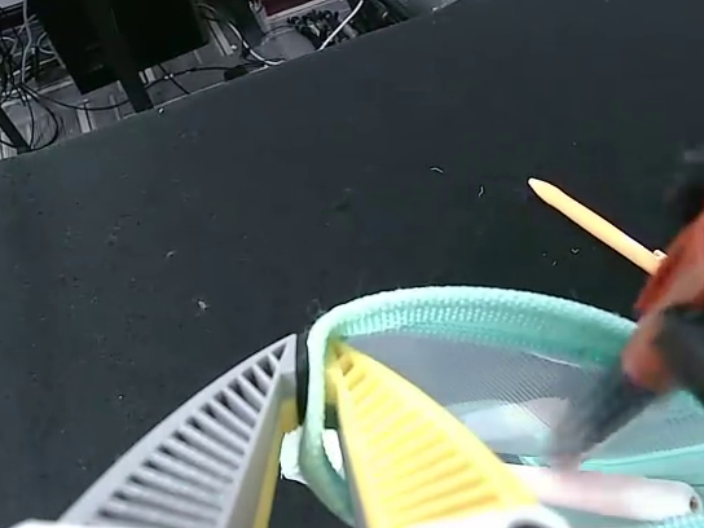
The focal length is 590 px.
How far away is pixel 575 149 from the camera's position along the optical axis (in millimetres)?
371

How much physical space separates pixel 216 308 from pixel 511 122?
22.0cm

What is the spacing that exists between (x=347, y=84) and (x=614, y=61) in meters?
0.18

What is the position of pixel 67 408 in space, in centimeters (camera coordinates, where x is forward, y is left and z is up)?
(32.4, 15.7, -8.0)

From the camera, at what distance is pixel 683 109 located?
377mm

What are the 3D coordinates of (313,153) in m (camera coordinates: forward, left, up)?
(0.382, 0.025, 0.072)

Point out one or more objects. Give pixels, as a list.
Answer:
- pouch (457, 307)

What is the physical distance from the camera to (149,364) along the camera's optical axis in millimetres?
333

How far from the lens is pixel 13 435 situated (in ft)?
1.05

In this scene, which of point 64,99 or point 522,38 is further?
point 64,99

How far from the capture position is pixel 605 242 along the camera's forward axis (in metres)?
0.34

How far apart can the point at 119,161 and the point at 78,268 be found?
0.08 m

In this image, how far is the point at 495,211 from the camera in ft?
1.17

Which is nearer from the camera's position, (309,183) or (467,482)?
(467,482)

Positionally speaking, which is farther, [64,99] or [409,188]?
[64,99]

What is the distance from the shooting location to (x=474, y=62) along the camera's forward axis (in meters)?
0.40

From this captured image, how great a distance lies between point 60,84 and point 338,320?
5.721ft

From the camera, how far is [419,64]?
403mm
